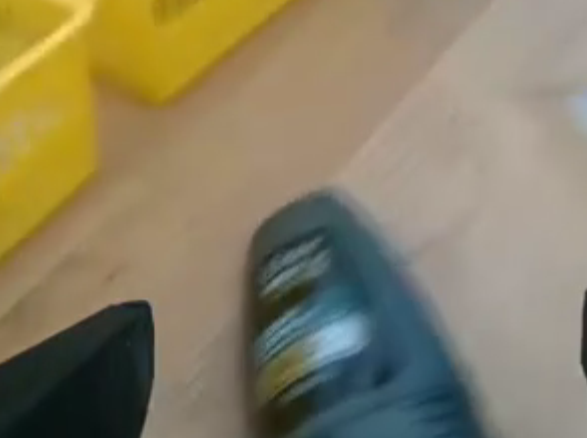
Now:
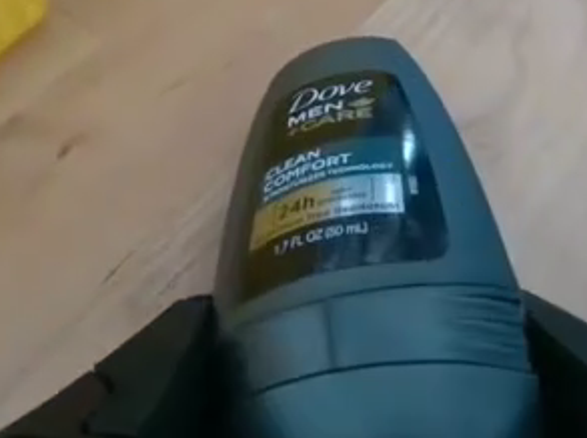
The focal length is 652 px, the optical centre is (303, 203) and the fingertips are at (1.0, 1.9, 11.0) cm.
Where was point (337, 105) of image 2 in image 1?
[302, 265]
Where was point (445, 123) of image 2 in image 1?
[384, 266]
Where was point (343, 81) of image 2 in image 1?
[306, 240]
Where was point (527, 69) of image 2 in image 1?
[485, 194]
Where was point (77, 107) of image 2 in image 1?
[119, 243]
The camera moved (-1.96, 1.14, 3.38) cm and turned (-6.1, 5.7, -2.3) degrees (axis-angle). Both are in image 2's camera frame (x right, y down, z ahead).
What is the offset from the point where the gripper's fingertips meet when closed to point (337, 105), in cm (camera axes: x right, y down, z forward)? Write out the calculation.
Same point in image 1: (302, 265)
Lens distortion: small
Corrected for the turn = (302, 265) rotated by (6.1, -5.7, 2.3) degrees = (236, 194)
Disparity in x = 236 - 337 = -101 px
Pixels from centre = 236 - 303 = -67 px
Depth = (focal length × move right - pixels from centre × move ahead) / disparity = (652 × (-1.96) - (-67) × 3.38) / (-101) = (-1277.92 - (-226.46)) / (-101) = -1051.46 / (-101) = 10.4 cm
Right of the camera = (x - centre x) × depth / focal length = (337 - 303) × 10.4 / 652 = 0.5 cm
Down from the camera = (y - centre y) × depth / focal length = (105 - 203) × 10.4 / 652 = -1.6 cm
Offset = (right, down, depth) - fingertips = (0.5, -1.6, 10.4) - (1.0, 1.9, 11.0) = (-0.5, -3.5, -0.6) cm
If I closed now, would that point be between the fingertips? no
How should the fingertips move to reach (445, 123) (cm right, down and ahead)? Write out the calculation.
Same point in image 1: (384, 266)
Lens distortion: small
Corrected for the turn = (384, 266) rotated by (6.1, -5.7, 2.3) degrees = (317, 198)
Disparity in x = 317 - 445 = -128 px
Pixels from centre = 317 - 303 = 14 px
Depth = (focal length × move right - pixels from centre × move ahead) / disparity = (652 × (-1.96) - 14 × 3.38) / (-128) = (-1277.92 - 47.32) / (-128) = -1325.24 / (-128) = 10.4 cm
Right of the camera = (x - centre x) × depth / focal length = (445 - 303) × 10.4 / 652 = 2.3 cm
Down from the camera = (y - centre y) × depth / focal length = (123 - 203) × 10.4 / 652 = -1.3 cm
Offset = (right, down, depth) - fingertips = (2.3, -1.3, 10.4) - (1.0, 1.9, 11.0) = (1.3, -3.2, -0.6) cm
If I closed now, would that point be between the fingertips? no
